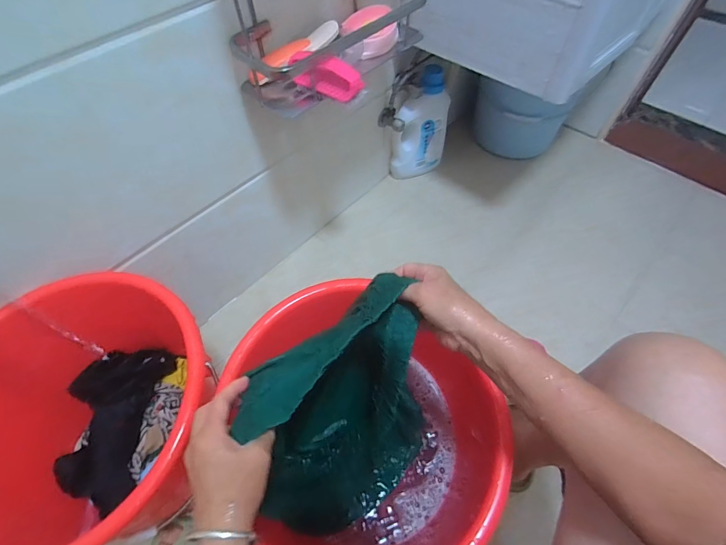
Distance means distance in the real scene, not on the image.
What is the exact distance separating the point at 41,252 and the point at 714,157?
1756mm

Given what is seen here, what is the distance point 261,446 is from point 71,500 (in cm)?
49.9

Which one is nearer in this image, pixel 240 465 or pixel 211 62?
pixel 240 465

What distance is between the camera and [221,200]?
704 millimetres

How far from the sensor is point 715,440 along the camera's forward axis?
0.297m

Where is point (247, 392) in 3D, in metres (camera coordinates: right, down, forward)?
(-0.123, 0.128, 0.390)

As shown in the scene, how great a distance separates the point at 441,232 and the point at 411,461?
64.4cm

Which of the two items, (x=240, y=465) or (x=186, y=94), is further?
(x=186, y=94)

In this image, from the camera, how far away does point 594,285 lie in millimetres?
899

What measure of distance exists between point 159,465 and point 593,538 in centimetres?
44.6

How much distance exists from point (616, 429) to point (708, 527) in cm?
6.9

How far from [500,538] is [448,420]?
0.263 metres

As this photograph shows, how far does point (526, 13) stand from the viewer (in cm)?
59.5

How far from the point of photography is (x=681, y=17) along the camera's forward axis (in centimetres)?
96.0

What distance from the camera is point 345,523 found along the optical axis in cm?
50.7

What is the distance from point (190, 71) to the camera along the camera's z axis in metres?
0.515

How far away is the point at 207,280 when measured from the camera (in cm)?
82.2

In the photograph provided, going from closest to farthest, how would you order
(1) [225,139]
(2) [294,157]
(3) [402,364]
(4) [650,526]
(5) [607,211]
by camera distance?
(4) [650,526] → (3) [402,364] → (1) [225,139] → (2) [294,157] → (5) [607,211]

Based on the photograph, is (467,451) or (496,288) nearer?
(467,451)

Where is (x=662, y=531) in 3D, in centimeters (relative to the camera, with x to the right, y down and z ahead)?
(20.7, 17.9, 25.3)

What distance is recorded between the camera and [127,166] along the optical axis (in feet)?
1.721

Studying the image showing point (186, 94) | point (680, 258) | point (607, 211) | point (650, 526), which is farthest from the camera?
point (607, 211)

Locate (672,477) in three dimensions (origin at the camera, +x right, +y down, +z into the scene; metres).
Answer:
(0.211, 0.140, 0.250)
